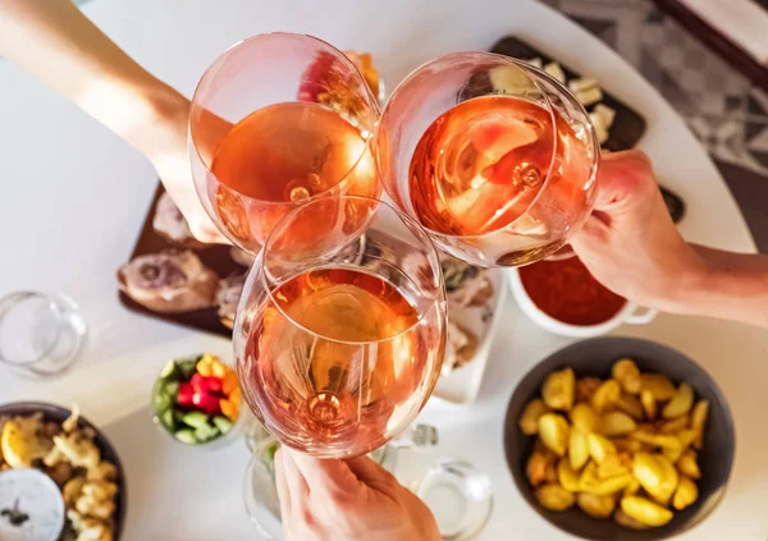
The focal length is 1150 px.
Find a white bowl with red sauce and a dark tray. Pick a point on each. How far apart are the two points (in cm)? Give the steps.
White bowl with red sauce: at (572, 299), depth ≈ 88.5 cm
Dark tray: at (624, 113), depth ≈ 92.6 cm
Gap across the image ≈ 15.7 cm
Depth gap = 92.6 - 88.5 = 4.1 cm
Total distance = sqrt(gap across the image^2 + depth gap^2) = sqrt(15.7^2 + 4.1^2) = 16.2 cm
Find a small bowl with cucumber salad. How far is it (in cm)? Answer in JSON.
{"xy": [199, 400], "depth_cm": 84.5}
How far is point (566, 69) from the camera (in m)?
0.937
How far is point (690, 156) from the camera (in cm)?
92.5
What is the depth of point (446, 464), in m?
0.881
